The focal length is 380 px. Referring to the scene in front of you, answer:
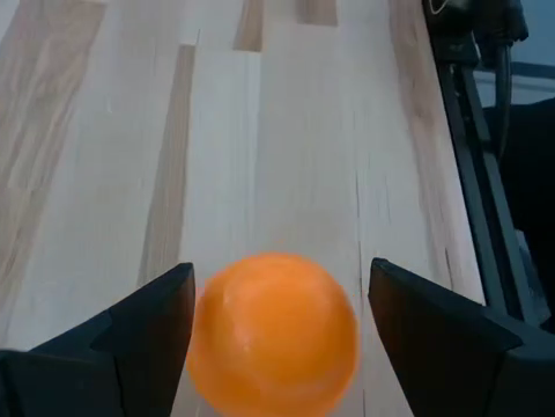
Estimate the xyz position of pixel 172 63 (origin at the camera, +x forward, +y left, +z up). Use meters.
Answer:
(0.192, 0.055, 0.076)

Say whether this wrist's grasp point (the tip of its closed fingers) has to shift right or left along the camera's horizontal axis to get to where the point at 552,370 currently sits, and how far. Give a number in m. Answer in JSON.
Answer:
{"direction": "right", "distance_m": 0.035}

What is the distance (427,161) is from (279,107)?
77mm

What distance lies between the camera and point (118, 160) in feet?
0.537

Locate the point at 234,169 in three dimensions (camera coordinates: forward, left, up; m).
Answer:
(0.171, 0.020, 0.018)

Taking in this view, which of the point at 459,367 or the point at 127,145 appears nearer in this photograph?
the point at 459,367

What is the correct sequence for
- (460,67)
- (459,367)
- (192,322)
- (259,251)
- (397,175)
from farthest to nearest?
1. (460,67)
2. (397,175)
3. (259,251)
4. (192,322)
5. (459,367)

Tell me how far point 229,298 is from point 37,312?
82 mm

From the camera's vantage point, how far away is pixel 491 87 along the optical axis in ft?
0.646

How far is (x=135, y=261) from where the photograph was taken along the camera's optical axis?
0.147m

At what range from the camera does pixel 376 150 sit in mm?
188

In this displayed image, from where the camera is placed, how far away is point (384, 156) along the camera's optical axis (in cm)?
18.7

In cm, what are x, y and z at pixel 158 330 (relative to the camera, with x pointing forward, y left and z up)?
(7.4, 2.4, -2.5)

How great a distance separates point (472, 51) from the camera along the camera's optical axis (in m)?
0.221

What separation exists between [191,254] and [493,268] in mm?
131

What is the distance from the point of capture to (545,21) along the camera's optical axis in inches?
62.14

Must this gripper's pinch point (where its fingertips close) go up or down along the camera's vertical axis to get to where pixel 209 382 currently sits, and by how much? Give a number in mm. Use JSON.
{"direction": "down", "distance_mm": 29}

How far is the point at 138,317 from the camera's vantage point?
69mm

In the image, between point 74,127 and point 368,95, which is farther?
point 368,95

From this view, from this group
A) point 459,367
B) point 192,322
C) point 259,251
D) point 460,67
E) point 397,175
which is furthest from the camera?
point 460,67

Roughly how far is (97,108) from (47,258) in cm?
7.6

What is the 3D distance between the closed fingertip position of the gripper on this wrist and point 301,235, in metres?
0.055

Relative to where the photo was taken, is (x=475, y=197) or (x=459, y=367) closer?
(x=459, y=367)

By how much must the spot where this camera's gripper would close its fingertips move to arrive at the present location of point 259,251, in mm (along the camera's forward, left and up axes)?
(47, 8, 2)

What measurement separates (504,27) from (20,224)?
0.773 feet

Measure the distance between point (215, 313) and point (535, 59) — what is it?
1.786 metres

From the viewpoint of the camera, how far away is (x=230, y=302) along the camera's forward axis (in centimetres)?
10.5
